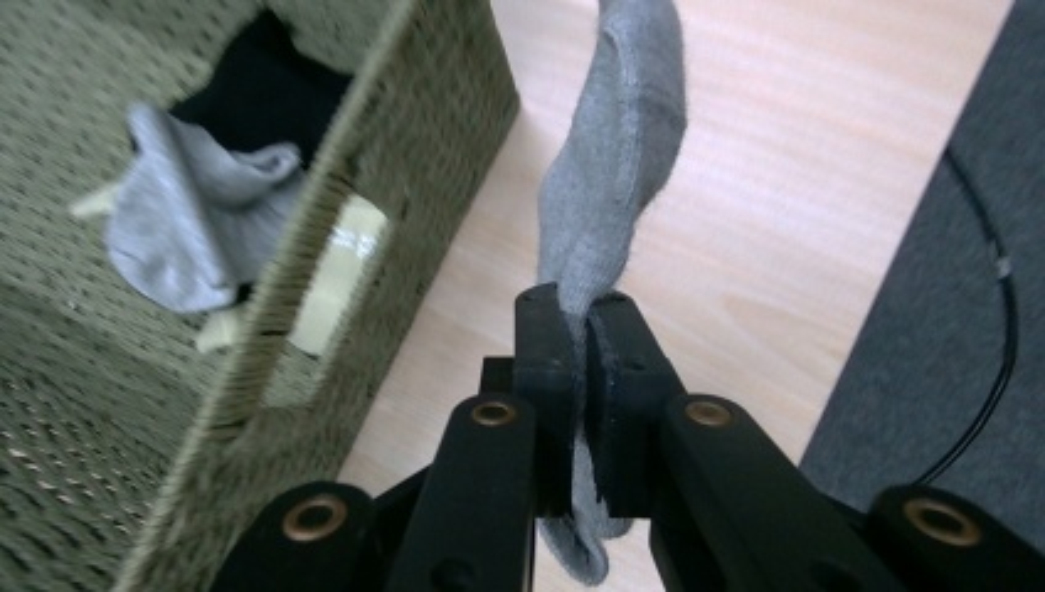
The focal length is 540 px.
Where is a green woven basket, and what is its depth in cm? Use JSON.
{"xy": [158, 435], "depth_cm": 28.5}
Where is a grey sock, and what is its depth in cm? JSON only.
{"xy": [205, 198], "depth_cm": 22.1}
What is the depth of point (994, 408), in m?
0.83
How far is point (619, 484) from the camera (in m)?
0.08
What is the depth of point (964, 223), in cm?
86.3
